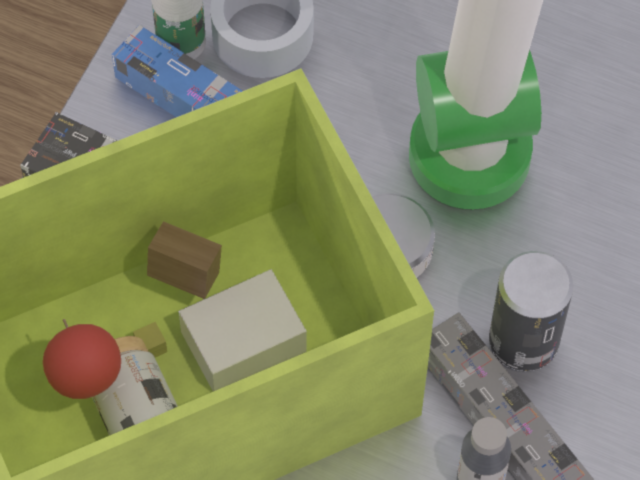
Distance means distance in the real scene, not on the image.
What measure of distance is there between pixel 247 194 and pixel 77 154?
169 millimetres

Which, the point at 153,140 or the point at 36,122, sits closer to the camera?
the point at 153,140

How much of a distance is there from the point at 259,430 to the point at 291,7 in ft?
1.706

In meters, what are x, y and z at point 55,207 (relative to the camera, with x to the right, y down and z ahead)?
(-0.230, -0.028, 1.870)

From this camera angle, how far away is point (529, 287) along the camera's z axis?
74.39 inches

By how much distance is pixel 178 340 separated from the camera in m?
1.995

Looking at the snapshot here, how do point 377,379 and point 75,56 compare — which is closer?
point 377,379

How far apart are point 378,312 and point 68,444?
1.005ft

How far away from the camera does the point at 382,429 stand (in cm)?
195.0

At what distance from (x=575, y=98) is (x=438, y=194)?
0.183m

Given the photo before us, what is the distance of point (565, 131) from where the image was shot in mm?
2106

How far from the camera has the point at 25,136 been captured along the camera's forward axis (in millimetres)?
3161

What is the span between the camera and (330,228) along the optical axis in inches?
77.53

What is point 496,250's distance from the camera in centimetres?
204.4

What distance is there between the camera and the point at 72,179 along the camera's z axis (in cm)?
184.3

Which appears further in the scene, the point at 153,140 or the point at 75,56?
the point at 75,56

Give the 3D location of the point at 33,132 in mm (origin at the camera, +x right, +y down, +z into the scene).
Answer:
(-422, -158, 3164)
